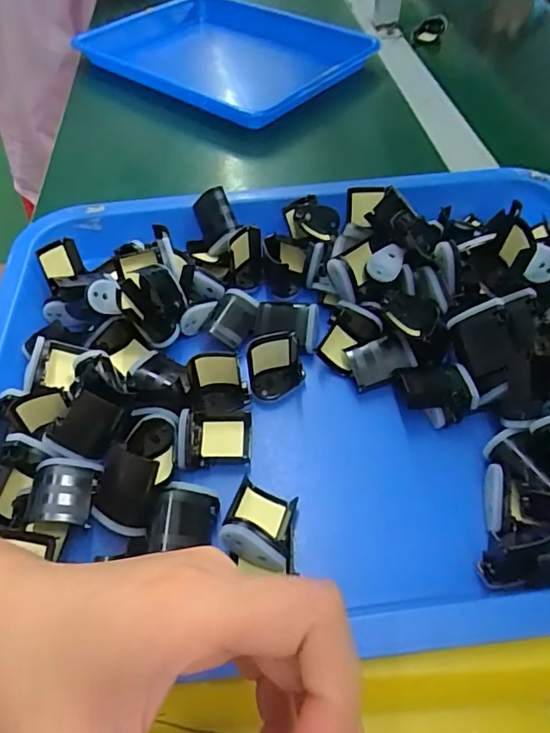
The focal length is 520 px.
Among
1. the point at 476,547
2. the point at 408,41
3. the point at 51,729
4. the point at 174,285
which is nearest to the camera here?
the point at 51,729

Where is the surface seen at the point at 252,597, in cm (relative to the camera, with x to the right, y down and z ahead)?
(-0.6, 5.6, 12.6)

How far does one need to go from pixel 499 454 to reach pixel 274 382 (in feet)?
0.463

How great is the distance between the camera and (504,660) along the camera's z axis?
0.701 feet

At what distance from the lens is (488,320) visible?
12.15 inches

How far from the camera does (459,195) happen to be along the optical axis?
0.429 metres

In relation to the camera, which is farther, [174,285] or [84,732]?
[174,285]

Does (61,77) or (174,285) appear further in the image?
(61,77)

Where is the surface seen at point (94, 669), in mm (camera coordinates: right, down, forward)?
(-44, 75, 127)

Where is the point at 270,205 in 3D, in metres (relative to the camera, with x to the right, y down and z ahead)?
(-0.004, -0.130, 0.417)

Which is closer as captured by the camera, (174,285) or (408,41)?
(174,285)

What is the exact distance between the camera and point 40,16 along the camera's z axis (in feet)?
3.030

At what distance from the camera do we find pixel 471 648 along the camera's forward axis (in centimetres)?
21.4

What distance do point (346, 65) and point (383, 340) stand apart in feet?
1.512

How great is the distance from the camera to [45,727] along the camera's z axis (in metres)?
0.125

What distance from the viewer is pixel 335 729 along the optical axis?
0.118 metres

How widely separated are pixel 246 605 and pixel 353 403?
22.1 cm

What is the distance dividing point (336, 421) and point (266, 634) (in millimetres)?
210

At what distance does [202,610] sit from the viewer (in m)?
0.126

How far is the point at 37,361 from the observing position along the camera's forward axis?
0.326 m

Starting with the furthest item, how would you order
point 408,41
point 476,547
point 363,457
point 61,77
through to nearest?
point 61,77
point 408,41
point 363,457
point 476,547

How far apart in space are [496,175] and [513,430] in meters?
0.236

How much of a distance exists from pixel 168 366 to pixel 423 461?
17.0 centimetres
